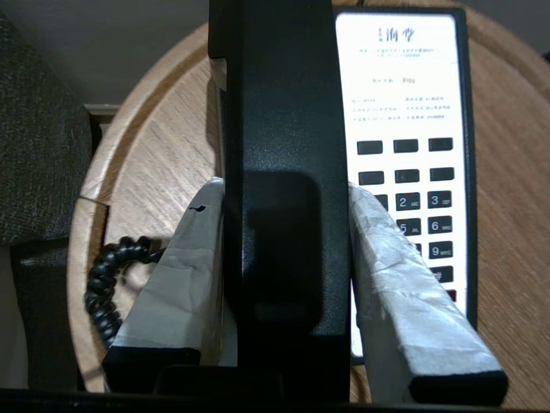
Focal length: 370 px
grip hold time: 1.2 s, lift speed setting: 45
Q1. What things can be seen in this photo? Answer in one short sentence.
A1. A black handset, a keypad base with a white face, a coiled cord and a round wooden table are in view, along with the gripper's fingers.

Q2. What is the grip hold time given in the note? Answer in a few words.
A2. 1.2 s

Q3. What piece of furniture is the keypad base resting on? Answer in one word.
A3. Table

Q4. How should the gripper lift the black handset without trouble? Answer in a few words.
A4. Grip its sides firmly, lift slowly

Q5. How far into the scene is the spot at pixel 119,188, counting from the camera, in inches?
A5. 9.5 in.

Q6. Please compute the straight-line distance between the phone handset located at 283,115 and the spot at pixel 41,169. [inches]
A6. 18.5 in.

